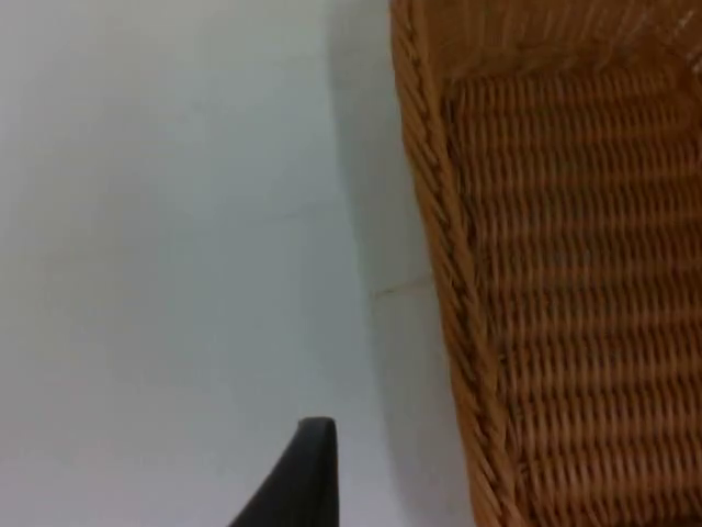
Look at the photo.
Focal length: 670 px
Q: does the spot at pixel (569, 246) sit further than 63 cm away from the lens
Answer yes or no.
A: no
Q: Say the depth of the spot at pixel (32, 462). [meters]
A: 0.268
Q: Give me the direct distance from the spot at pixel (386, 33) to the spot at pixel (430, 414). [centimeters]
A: 20.0
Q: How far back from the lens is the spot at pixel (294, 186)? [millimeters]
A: 323
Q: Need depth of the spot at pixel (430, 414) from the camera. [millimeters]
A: 293
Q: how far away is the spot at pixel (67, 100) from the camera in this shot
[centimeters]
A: 32.4
